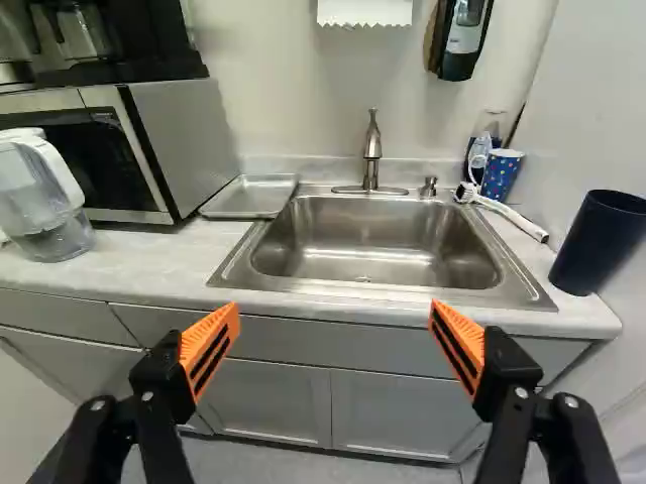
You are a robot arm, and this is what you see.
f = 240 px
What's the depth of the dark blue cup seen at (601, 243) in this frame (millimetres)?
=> 359 millimetres.
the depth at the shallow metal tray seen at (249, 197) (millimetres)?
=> 774 millimetres.
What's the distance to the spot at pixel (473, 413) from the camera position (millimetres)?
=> 592 millimetres.
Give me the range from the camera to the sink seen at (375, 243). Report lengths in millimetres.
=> 849 millimetres.
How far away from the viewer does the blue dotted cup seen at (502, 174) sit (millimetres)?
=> 670 millimetres.
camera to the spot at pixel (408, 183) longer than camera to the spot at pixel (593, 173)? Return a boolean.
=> True
